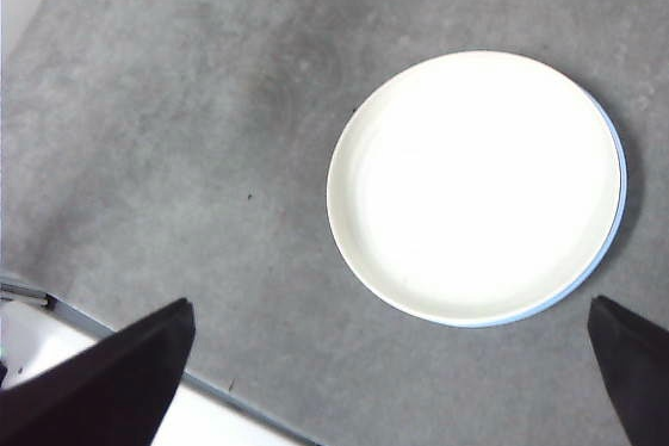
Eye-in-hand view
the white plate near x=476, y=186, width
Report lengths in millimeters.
roughly 216 millimeters
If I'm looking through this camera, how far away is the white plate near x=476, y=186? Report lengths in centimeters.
About 39.6 centimeters.
